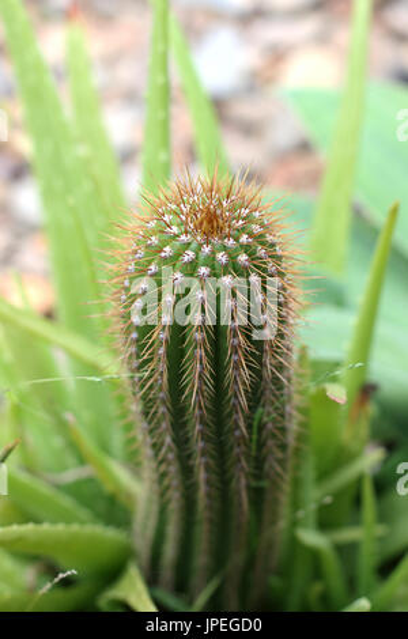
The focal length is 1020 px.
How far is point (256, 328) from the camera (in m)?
0.399
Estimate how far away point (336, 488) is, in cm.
52.1
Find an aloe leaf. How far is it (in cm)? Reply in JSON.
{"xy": [369, 313], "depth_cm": 48.3}
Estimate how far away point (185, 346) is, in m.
0.397
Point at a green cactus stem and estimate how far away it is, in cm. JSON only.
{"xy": [208, 378], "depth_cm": 40.1}
